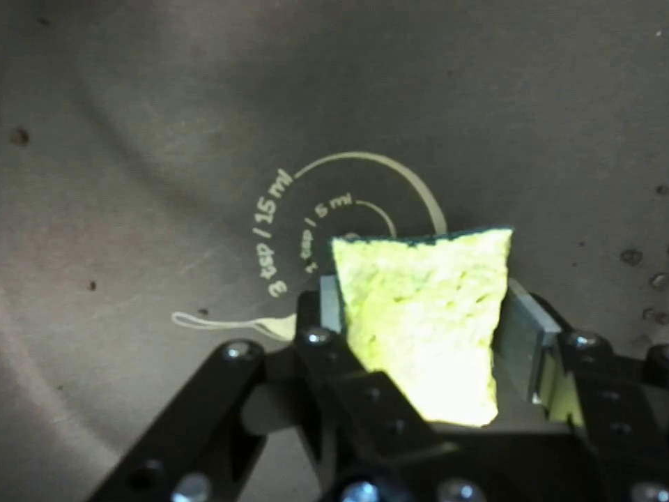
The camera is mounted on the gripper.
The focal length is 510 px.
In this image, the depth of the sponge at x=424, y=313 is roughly 14.8 centimetres.
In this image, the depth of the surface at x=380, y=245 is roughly 14.8 centimetres.
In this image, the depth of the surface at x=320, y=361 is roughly 10.9 centimetres.
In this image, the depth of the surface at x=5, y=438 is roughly 17.5 centimetres.
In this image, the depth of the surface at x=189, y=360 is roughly 17.4 centimetres.
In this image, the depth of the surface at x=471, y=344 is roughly 15.1 centimetres.
